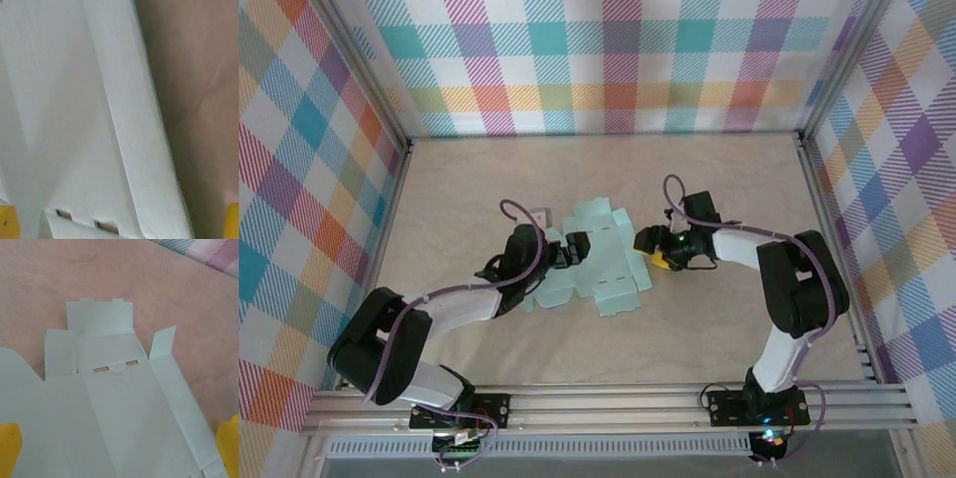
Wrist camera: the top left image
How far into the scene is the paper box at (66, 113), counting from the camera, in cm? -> About 16.8 cm
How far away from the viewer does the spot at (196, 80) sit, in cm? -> About 10.3 cm
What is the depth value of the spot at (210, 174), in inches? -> About 4.3 in
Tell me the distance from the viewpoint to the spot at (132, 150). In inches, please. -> About 5.2 in
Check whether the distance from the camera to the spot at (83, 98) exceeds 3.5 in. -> Yes
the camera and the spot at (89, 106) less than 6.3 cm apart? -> No
